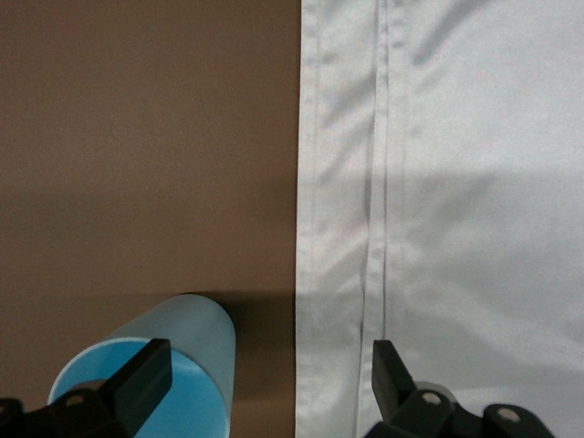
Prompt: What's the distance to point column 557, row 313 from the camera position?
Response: 22.6 cm

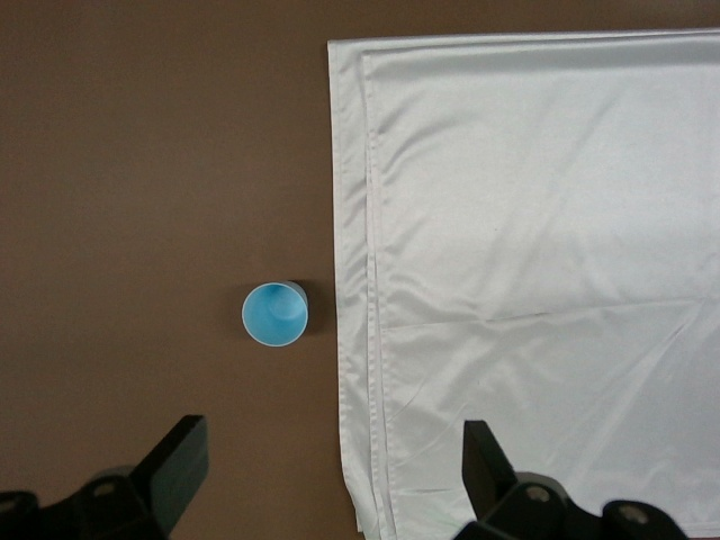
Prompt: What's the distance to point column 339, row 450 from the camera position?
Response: 61.9 cm

